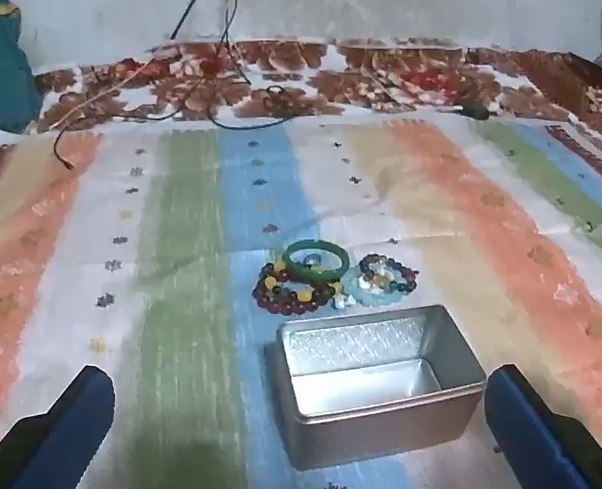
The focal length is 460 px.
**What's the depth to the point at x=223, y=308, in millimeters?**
445 mm

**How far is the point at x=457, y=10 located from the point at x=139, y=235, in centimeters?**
105.8 cm

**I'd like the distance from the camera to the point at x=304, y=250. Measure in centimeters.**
53.2 cm

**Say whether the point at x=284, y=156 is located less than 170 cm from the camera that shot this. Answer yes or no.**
Yes

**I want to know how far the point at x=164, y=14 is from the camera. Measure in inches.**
39.3 in

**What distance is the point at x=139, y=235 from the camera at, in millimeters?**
541 mm

